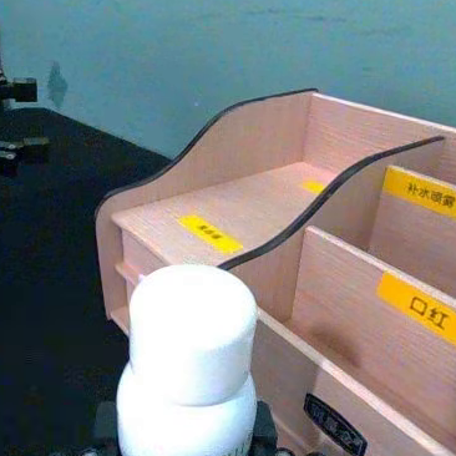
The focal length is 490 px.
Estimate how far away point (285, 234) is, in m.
0.25
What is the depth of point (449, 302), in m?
0.20
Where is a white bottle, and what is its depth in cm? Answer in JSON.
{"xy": [186, 401], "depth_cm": 12.3}
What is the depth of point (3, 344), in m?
0.34
